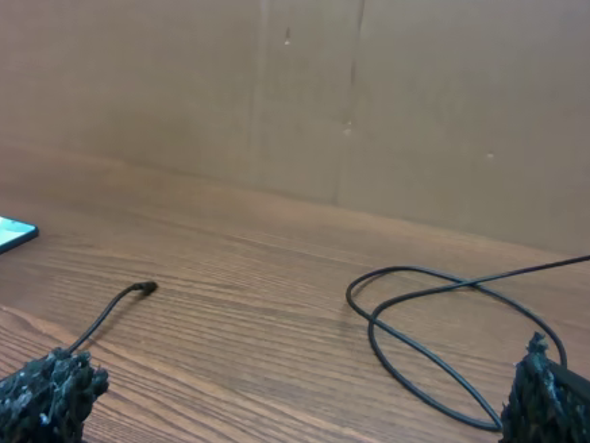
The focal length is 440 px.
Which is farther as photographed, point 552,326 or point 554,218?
point 554,218

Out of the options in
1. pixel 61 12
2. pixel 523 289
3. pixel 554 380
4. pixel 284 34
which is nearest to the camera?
pixel 554 380

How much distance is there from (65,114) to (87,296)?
19.57 inches

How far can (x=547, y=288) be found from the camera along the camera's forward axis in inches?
19.28

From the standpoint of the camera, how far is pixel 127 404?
0.313 metres

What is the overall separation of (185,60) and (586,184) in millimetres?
581

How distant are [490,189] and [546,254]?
109mm

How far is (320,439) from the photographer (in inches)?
11.70

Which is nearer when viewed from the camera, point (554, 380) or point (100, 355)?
point (554, 380)

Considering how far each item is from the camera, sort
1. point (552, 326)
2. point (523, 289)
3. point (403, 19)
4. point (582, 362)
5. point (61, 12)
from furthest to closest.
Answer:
point (61, 12) → point (403, 19) → point (523, 289) → point (552, 326) → point (582, 362)

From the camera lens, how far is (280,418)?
311 millimetres

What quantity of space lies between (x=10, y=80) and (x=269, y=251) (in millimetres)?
639

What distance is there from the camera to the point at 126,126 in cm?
74.7

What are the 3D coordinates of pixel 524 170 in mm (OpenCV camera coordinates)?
(296, -65, 554)

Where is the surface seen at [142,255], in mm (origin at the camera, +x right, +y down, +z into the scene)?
(-170, 38, 494)

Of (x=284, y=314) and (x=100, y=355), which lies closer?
(x=100, y=355)

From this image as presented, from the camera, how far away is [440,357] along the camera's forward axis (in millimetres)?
377

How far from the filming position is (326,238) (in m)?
0.562

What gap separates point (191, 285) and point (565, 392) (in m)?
0.404

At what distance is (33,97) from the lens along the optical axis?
31.45 inches

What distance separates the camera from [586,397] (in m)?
0.072

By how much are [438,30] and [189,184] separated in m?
0.419

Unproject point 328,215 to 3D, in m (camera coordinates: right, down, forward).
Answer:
(0.049, -0.009, 0.629)
